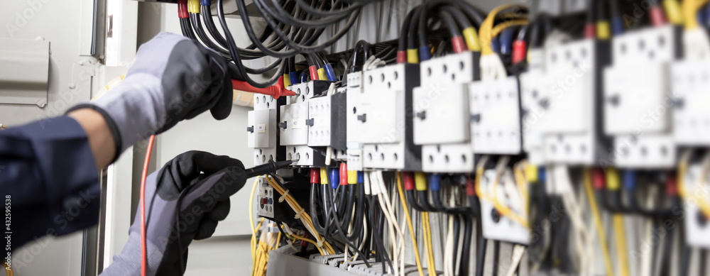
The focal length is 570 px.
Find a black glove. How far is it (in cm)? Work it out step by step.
Pixel: (165, 89)
Edges: (70, 111), (225, 59)
Size in pixels = √((225 − 70)² + (111 − 59)²) = 163 px
True size ≈ 17.5 cm
Distance from the camera = focal length × true size / size in pixels = 570 × 17.5 / 163 = 61.2 cm
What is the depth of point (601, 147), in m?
0.396
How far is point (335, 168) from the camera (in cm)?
76.0
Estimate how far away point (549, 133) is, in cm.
41.3
